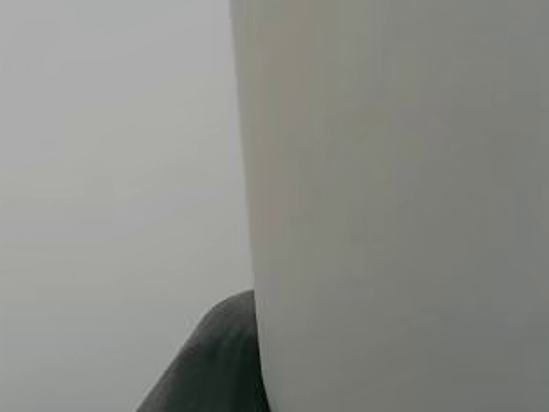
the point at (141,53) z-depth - 532 millimeters
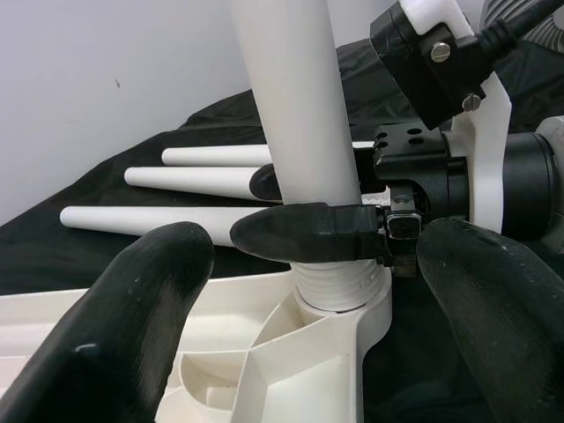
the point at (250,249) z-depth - 177 millimeters
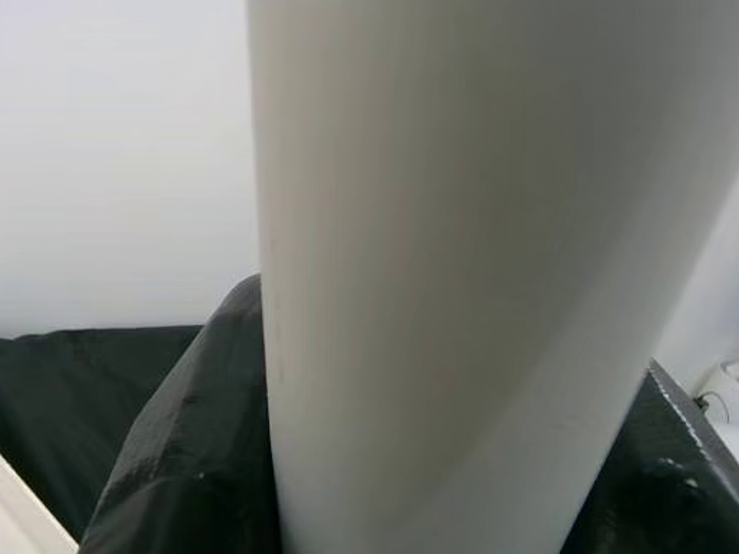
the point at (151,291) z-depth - 550 millimeters
